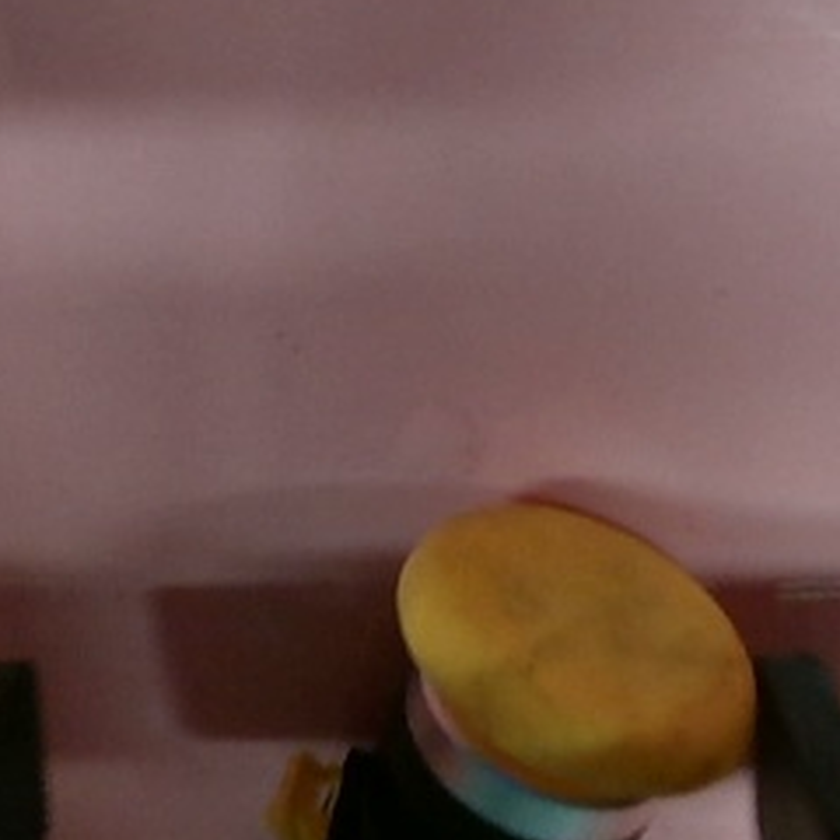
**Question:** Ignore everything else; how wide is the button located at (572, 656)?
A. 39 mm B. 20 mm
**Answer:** A.

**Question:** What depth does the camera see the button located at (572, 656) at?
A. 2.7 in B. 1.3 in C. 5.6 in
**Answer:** C.

